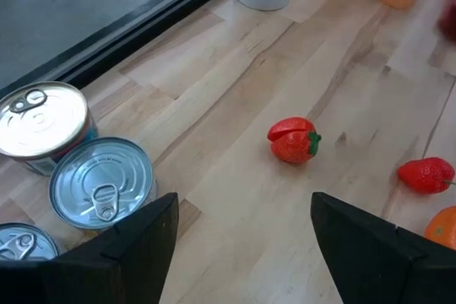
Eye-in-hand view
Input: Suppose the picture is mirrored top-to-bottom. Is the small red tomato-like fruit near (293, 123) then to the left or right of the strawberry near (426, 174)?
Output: left
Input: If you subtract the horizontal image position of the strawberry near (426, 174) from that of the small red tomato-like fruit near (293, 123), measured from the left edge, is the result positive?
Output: no
